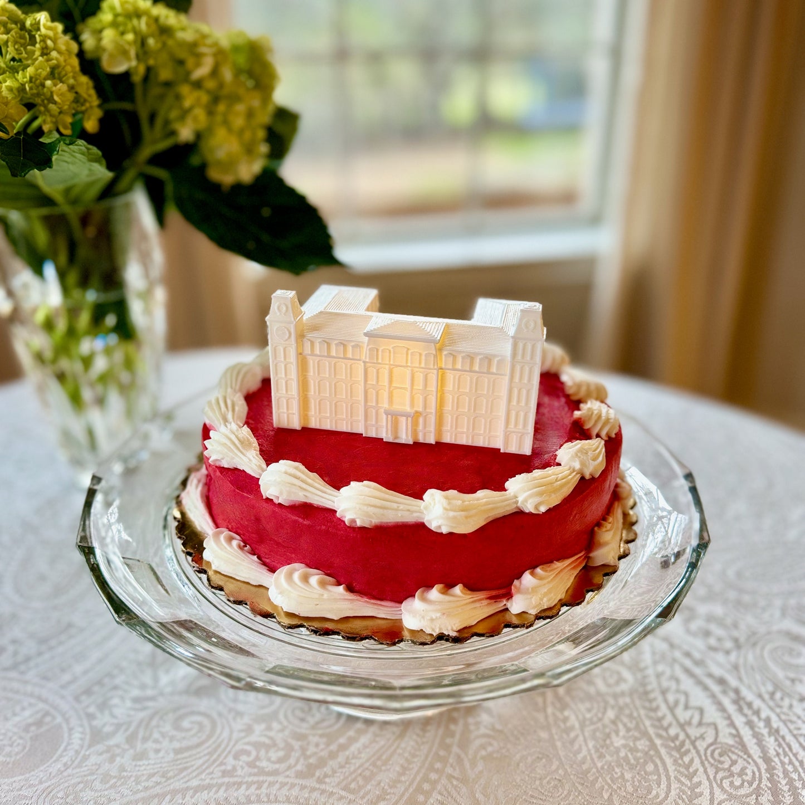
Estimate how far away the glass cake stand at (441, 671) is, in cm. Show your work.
Endpoints: (75, 537), (700, 565)
Physical size ≈ 28.5 cm
Size in the image = √((700 - 75)² + (565 - 537)²) = 626 px
Focal length ≈ 1090 px
Depth = focal length · physical size / size in the image = 1090 · 28.5 / 626 = 49.6 cm
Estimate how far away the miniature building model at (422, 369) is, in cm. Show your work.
Endpoints: (268, 350), (540, 376)
Physical size ≈ 13.2 cm
Size in the image = √((540 - 268)² + (376 - 350)²) = 273 px
Depth = focal length · physical size / size in the image = 1090 · 13.2 / 273 = 52.7 cm
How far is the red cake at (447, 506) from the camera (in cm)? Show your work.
Endpoints: (178, 497), (633, 497)
Physical size ≈ 21.3 cm
Size in the image = 633 - 178 = 455 px
Depth = focal length · physical size / size in the image = 1090 · 21.3 / 455 = 51.0 cm
